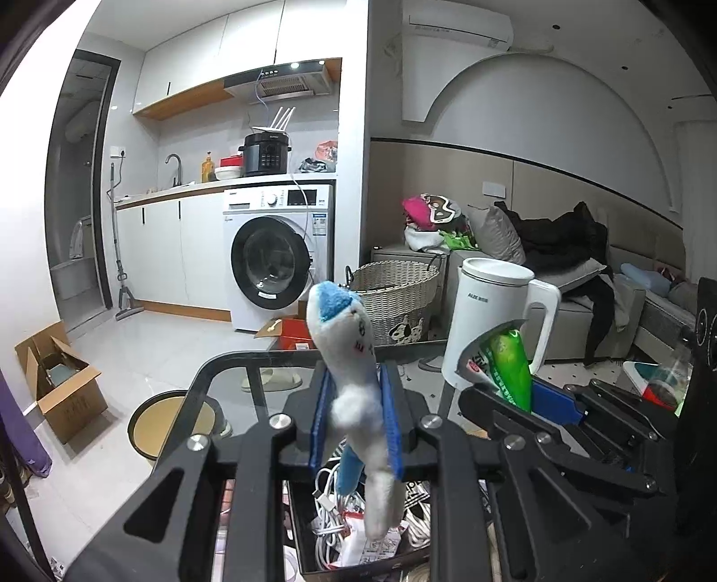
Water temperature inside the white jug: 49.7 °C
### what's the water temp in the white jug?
The water in the white jug is at 49.7 °C.

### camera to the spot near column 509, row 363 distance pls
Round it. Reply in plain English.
Around 0.12 m.

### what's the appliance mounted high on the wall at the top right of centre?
A white air conditioner

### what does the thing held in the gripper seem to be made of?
It looks like soft plush fabric.

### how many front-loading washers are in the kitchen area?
There is one.

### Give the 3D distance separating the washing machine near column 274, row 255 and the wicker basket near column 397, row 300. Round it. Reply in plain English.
approx 0.70 m

